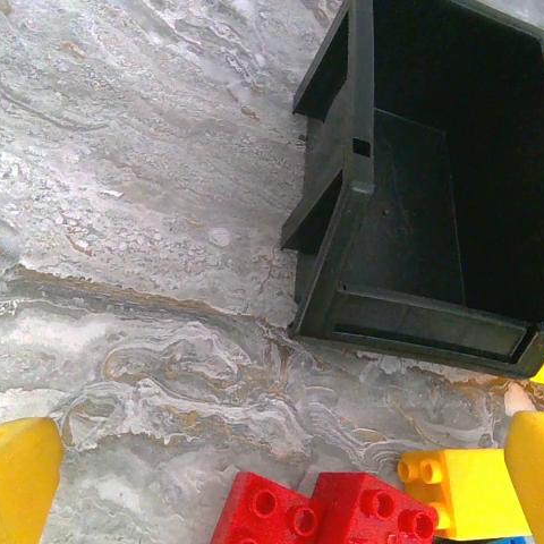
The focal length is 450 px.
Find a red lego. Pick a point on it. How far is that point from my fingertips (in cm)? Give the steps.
Where the fingertips would meet: at (280, 439), depth ~ 9.3 cm
Red lego: at (264, 512), depth ~ 15.4 cm
Ahead = object depth - fingertip depth = 15.4 - 9.3 = 6.1 cm
Right of the fingertips ~ -0.5 cm
Down from the fingertips ~ 4.9 cm
Total distance = sqrt(ahead**2 + right**2 + down**2) = sqrt(6.1**2 + (-0.5)**2 + 4.9**2) = 7.8 cm
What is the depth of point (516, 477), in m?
0.090
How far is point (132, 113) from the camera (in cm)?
22.6
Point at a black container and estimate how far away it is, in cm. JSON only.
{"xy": [445, 229], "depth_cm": 26.2}
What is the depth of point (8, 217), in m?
0.186
